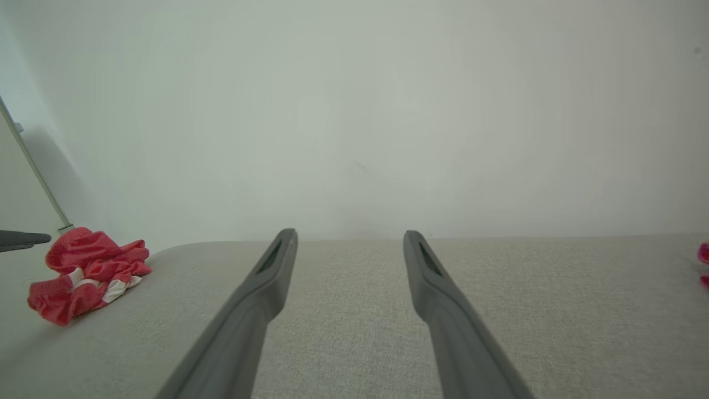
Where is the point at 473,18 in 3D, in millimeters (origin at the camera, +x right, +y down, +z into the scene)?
(193, -290, 430)

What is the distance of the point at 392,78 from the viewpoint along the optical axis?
0.502m

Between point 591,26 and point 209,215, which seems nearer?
point 591,26

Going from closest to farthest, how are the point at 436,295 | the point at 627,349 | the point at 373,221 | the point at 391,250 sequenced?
1. the point at 436,295
2. the point at 627,349
3. the point at 391,250
4. the point at 373,221

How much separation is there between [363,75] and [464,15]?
0.627 ft

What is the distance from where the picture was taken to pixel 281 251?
9.3cm

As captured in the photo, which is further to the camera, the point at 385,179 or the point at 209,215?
the point at 209,215

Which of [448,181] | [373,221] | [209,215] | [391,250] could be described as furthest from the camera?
[209,215]

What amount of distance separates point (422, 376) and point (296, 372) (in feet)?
0.323

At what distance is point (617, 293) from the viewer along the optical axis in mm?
232

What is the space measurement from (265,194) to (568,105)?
655 mm

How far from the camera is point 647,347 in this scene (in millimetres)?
181

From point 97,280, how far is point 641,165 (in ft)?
2.836

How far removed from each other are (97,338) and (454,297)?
0.420m

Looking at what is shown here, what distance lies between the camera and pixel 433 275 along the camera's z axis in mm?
85

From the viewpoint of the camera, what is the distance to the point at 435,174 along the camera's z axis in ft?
1.799

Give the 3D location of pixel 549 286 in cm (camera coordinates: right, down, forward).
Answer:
(18.7, 8.4, 25.5)

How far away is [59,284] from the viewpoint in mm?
342

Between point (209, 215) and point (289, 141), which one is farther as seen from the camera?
point (209, 215)

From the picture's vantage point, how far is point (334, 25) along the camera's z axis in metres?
0.498

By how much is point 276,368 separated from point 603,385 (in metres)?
0.230

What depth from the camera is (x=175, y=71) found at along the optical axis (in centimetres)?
64.5

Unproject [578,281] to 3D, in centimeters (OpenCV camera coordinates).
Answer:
(21.4, 7.9, 25.5)
